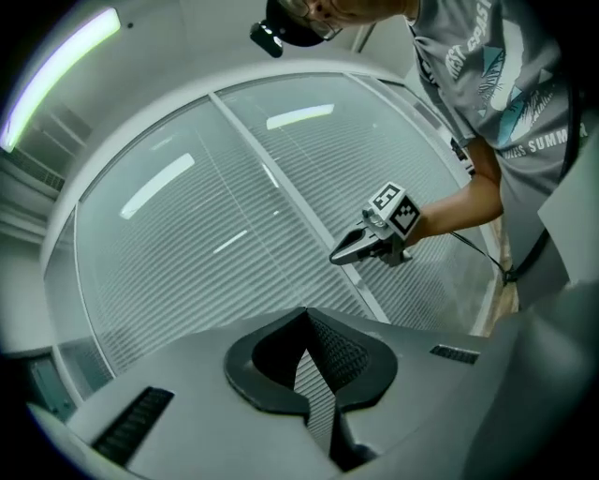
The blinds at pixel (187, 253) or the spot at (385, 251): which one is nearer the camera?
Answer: The spot at (385, 251)
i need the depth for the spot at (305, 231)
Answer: 477 mm
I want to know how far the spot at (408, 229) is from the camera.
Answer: 217 mm
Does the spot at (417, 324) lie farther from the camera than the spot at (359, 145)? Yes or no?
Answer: No
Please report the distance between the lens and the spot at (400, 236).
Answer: 223 mm
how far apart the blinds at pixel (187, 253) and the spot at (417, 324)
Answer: 956 mm
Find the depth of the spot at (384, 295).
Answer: 472 mm
